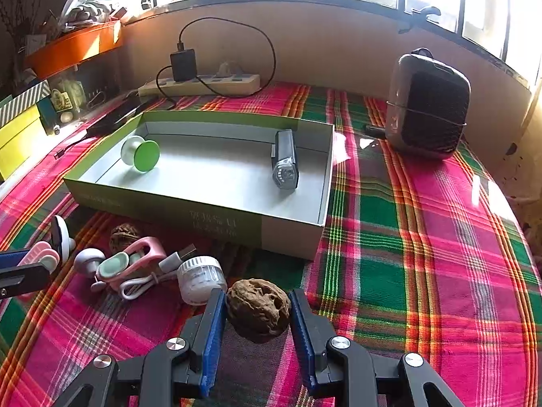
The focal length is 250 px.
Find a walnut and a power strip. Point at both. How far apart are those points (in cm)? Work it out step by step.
Walnut: pixel (257, 306), depth ≈ 10.1 cm
Power strip: pixel (239, 84), depth ≈ 38.8 cm
Difference in the image plane ≈ 30.0 cm
Depth difference = 38.8 - 10.1 = 28.7 cm
Distance = √(difference in the image plane² + depth difference²) = √(30.0² + 28.7²) = 41.5 cm
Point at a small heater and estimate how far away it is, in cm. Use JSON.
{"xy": [429, 95], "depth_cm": 20.2}
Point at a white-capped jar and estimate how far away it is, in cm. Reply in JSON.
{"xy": [201, 275], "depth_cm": 13.2}
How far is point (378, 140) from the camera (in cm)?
29.2
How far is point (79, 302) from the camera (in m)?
0.14
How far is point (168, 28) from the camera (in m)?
0.41
